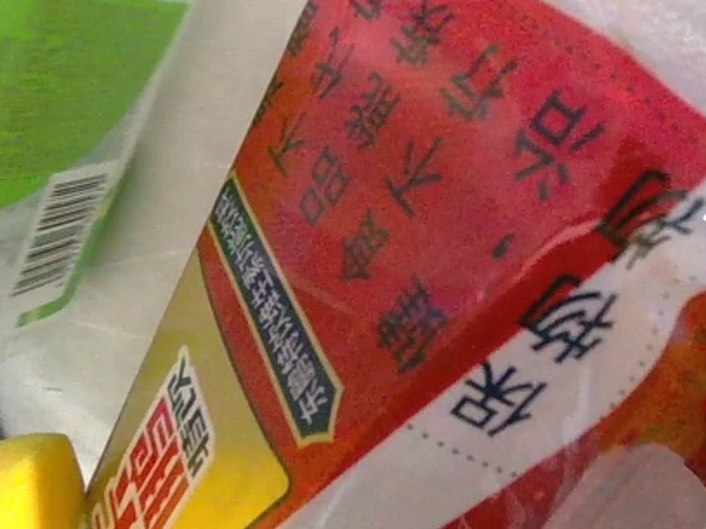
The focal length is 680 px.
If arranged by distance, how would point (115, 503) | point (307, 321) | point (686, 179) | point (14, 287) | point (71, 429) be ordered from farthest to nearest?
point (71, 429) > point (14, 287) > point (115, 503) > point (307, 321) > point (686, 179)

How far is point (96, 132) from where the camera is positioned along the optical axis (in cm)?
11.9

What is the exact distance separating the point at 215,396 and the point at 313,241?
22 mm

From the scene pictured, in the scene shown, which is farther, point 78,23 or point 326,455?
point 78,23

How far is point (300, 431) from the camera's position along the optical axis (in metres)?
0.069

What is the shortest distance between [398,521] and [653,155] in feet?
0.127

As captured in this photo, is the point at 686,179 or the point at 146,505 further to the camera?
the point at 146,505

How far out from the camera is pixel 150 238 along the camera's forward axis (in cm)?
15.4

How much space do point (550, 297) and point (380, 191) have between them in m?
0.021

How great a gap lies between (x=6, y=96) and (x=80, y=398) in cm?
9.6

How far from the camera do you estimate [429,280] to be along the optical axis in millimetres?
61

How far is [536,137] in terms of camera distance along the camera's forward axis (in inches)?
2.25

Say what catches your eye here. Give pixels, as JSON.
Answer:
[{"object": "red-labelled bottle", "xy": [469, 241]}]

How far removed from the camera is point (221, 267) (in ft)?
0.276

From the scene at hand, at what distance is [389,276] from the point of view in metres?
0.064

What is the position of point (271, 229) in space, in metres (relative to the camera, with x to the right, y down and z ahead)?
(-0.009, -0.004, 0.077)

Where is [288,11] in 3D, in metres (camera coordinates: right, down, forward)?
(-0.012, -0.049, 0.128)

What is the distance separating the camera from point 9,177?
108 mm
